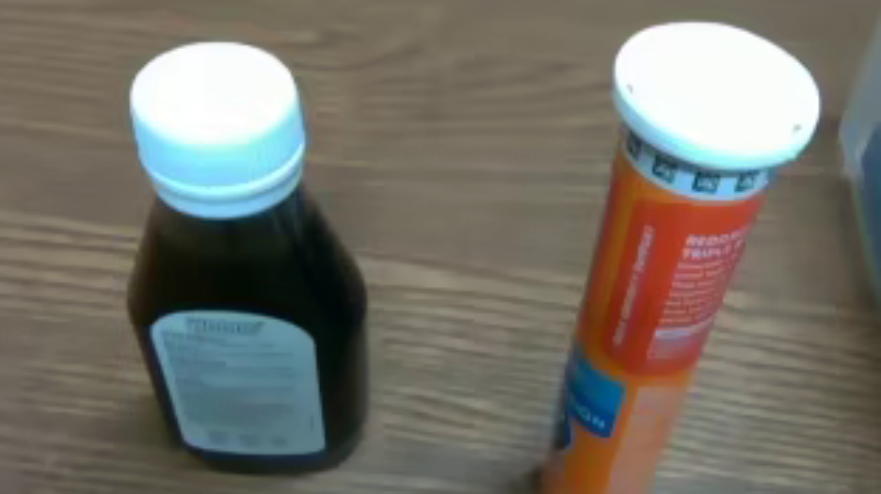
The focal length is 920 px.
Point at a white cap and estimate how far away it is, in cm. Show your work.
Position in the image: (218, 125)
Edges: (217, 43), (217, 215)
Size in pixels = 215 − 43 = 172 px
True size ≈ 3.3 cm
Distance from the camera = focal length × true size / size in pixels = 920 × 3.3 / 172 = 17.7 cm
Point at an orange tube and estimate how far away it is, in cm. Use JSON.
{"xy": [667, 292], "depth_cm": 16.6}
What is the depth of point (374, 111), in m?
0.34
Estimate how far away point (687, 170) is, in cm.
14.5
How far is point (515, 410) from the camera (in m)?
0.26
